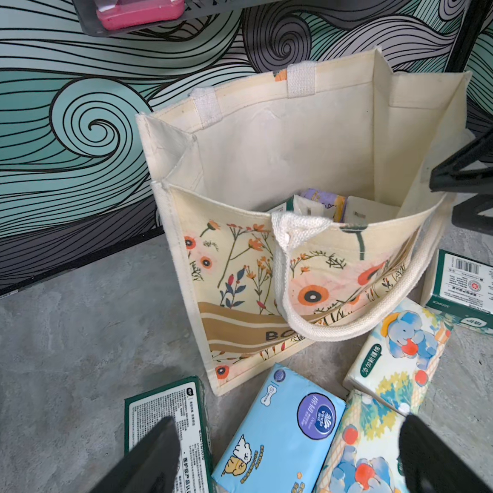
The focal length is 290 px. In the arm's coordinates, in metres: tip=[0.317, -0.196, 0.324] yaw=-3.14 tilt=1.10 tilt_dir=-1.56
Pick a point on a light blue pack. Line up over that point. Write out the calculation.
Light blue pack: at (279, 442)
Going straight down, the gripper lands at: (292, 465)
Gap right in the image ≈ -0.014 m
Gap up in the image ≈ 0.020 m
Image right, in the arm's axes = (cos(yaw), sin(yaw)) = (cos(-3.14), sin(-3.14)) = (-1.000, -0.002)
Image up, in the arm's axes = (-sin(yaw), cos(yaw)) = (0.002, -1.000)
Move = gap right * image right + gap up * image up = -0.014 * (-1.000, -0.002) + 0.020 * (0.002, -1.000) = (0.014, -0.020) m
Goal = tip + move = (0.317, -0.196) + (0.014, -0.020) = (0.331, -0.216) m
Length of the move = sqrt(0.014^2 + (-0.020)^2) = 0.024 m
Already lined up (within 0.02 m)? 0.024 >= 0.02, so no
